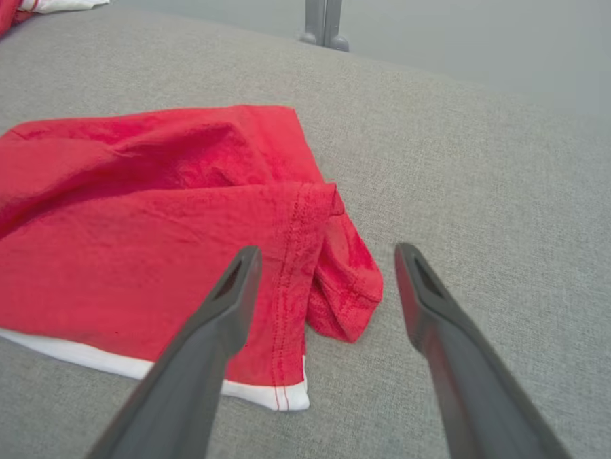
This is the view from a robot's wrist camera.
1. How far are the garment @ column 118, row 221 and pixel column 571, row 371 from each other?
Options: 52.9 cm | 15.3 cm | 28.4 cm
28.4 cm
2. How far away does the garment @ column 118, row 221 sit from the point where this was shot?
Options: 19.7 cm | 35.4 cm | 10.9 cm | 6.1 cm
19.7 cm
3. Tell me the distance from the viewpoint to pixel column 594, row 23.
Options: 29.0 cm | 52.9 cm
52.9 cm
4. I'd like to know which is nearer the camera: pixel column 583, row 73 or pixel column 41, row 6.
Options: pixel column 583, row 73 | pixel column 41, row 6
pixel column 41, row 6
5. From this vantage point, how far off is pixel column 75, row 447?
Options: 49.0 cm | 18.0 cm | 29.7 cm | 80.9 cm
18.0 cm
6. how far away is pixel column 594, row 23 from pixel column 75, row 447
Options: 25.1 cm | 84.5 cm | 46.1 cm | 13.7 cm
84.5 cm
